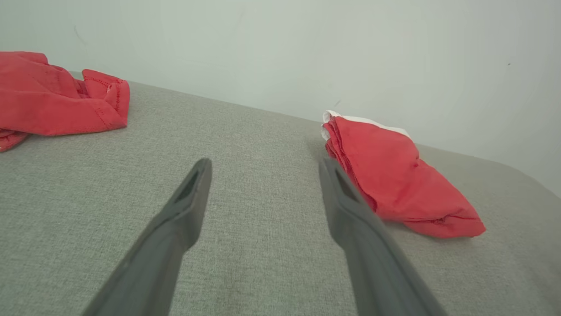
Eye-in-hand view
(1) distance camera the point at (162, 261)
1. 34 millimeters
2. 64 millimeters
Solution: 2. 64 millimeters
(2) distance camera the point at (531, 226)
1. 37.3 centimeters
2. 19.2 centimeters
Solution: 1. 37.3 centimeters
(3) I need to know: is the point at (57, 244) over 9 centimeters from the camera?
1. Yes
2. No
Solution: 1. Yes
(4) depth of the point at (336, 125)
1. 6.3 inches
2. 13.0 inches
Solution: 2. 13.0 inches
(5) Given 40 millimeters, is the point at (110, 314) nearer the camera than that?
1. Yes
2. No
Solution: 2. No
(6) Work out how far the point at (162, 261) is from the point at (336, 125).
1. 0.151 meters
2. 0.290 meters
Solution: 2. 0.290 meters
